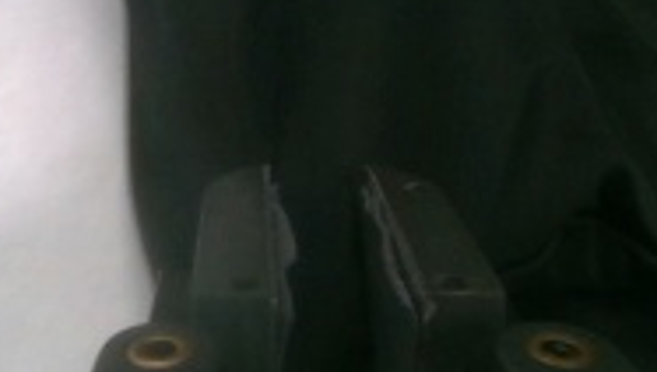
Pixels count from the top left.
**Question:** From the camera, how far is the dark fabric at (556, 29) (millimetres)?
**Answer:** 201 mm

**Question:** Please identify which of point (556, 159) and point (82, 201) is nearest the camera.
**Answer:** Point (82, 201)

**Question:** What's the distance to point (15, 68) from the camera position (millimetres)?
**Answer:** 133 mm

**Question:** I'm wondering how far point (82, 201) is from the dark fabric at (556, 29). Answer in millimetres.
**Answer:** 131 mm

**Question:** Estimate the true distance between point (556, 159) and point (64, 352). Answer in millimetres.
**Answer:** 120 mm

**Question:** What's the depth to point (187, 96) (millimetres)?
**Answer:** 136 mm

